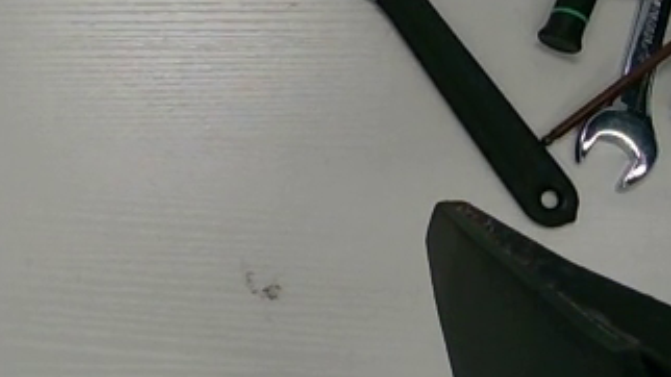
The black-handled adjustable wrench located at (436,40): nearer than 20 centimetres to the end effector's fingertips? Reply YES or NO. NO
